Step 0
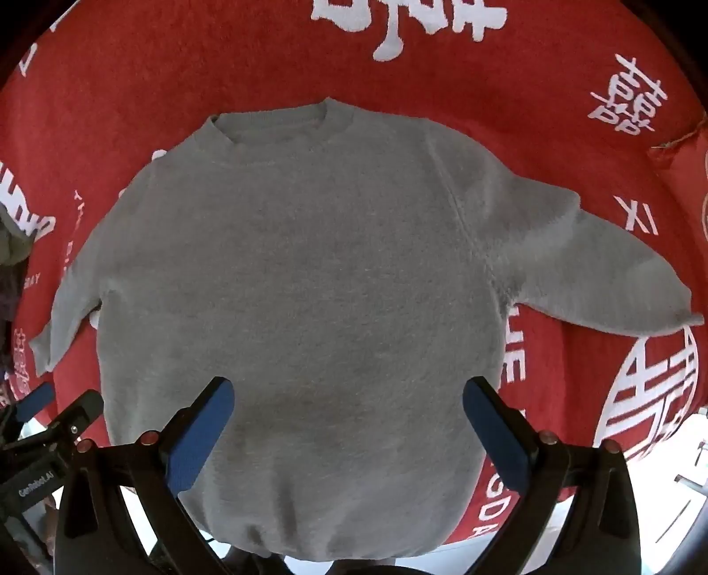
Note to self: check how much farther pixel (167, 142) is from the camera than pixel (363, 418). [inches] Around 3 inches.
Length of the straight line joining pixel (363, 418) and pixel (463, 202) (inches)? Around 8 inches.
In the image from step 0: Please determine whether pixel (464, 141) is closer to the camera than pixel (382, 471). No.
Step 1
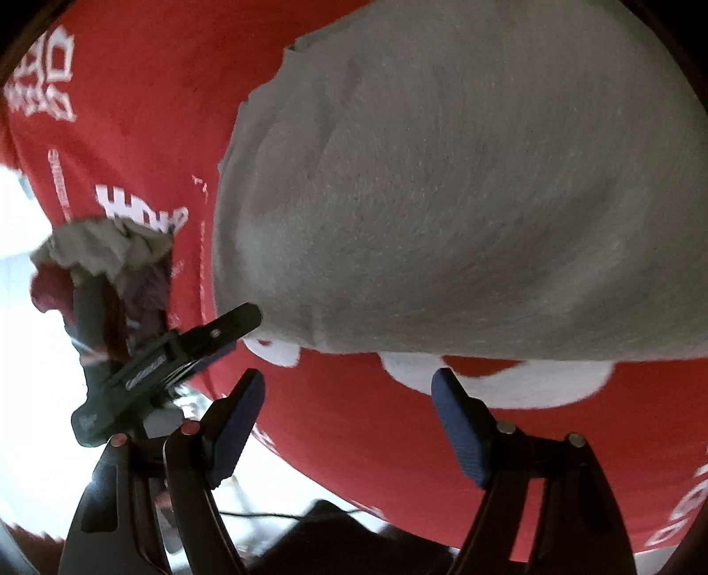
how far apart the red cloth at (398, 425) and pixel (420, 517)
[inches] Around 4 inches.
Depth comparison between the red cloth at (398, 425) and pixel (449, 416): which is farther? The red cloth at (398, 425).
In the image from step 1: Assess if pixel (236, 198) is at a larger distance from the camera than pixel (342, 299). Yes.
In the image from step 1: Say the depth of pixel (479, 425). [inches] Around 3 inches.
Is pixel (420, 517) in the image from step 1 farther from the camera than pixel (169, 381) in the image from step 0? No.
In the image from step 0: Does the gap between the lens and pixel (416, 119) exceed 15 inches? No.
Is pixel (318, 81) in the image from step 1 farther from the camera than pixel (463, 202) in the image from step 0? No.
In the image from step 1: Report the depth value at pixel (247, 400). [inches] Around 4 inches.
